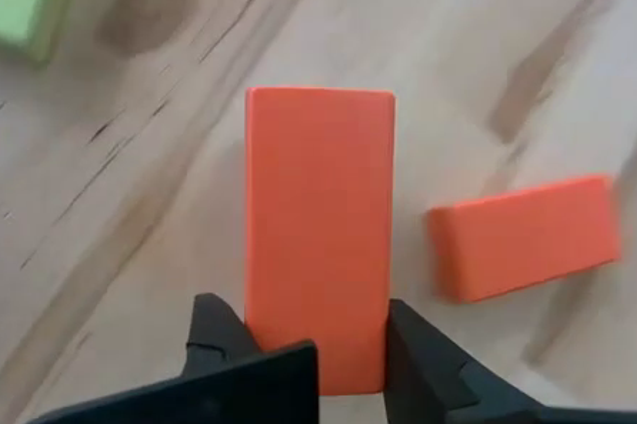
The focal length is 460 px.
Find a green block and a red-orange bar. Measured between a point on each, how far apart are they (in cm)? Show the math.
Green block: at (12, 13), depth ≈ 10.1 cm
Red-orange bar: at (319, 136), depth ≈ 9.1 cm
Gap in the image plane ≈ 7.4 cm
Depth gap = 10.1 − 9.1 = 1.0 cm
Distance = √(gap in the image plane² + depth gap²) = √(7.4² + 1.0²) = 7.5 cm
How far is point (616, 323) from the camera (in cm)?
16.9
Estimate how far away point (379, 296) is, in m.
0.094
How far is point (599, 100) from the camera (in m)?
0.167
